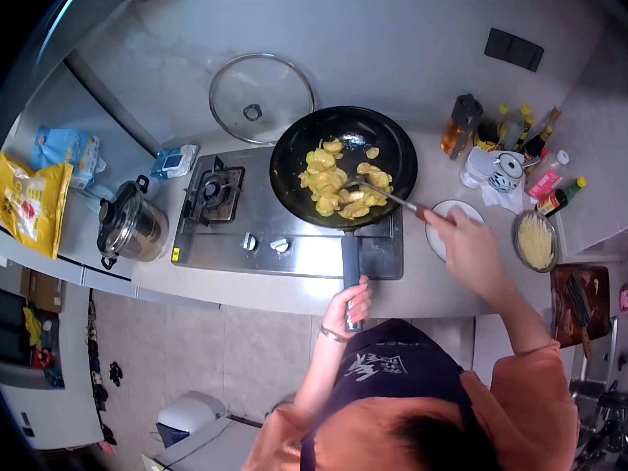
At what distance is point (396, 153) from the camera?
0.502 metres

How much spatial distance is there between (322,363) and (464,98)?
72.5 centimetres

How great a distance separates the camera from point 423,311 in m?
0.527

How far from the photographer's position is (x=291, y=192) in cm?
56.9

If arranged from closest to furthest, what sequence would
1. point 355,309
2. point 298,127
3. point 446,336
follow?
point 355,309 < point 298,127 < point 446,336

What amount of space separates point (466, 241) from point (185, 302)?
1.830m

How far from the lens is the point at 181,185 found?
0.827 meters

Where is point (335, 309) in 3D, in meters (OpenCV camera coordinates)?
(0.034, 0.123, 0.388)

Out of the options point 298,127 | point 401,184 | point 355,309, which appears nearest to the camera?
point 355,309

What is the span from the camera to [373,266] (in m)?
0.570

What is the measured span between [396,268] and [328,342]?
277 mm

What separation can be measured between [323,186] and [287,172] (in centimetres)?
9.5

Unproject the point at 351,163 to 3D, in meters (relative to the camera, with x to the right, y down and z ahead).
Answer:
(0.095, -0.190, 0.614)

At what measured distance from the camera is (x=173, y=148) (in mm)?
854

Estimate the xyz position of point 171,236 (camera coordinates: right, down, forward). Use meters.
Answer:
(-0.504, 0.001, 0.746)

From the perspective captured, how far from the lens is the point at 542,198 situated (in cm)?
50.7

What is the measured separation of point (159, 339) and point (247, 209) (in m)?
1.657

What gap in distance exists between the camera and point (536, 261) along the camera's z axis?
1.509ft

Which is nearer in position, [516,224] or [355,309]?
[355,309]

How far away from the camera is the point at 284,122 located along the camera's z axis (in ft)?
2.626

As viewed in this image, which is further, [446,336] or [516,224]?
[446,336]

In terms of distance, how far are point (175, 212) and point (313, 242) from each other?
54.6 cm
